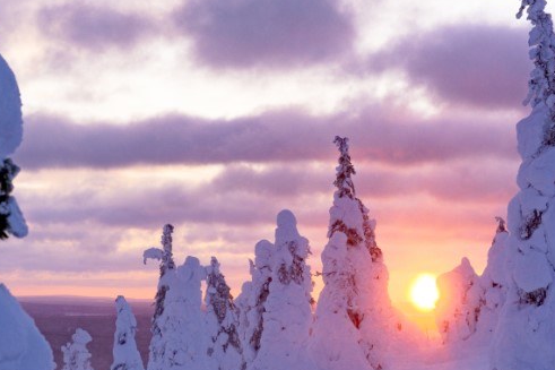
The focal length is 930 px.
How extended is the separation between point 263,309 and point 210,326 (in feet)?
54.0

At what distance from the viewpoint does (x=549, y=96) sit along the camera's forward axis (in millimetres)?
27297

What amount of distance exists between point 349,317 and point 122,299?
66.5 ft

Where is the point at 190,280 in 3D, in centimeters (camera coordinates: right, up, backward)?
(-573, -626, -6099)

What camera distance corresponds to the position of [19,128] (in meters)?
7.02

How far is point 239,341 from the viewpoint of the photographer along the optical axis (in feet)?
222

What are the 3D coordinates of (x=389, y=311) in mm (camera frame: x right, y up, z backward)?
(5401, -6171, -46055)

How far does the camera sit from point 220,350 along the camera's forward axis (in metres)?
66.8

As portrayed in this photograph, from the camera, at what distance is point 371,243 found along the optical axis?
47.4m

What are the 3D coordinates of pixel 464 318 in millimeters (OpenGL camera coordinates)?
(11246, -8113, -57918)

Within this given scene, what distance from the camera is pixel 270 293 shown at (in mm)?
45815

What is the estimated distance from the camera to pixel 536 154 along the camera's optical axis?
27501mm

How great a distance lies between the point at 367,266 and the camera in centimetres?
4349

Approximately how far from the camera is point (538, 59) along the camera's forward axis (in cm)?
2769

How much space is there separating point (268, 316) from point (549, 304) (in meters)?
19.9

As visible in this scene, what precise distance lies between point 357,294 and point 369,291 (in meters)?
0.73
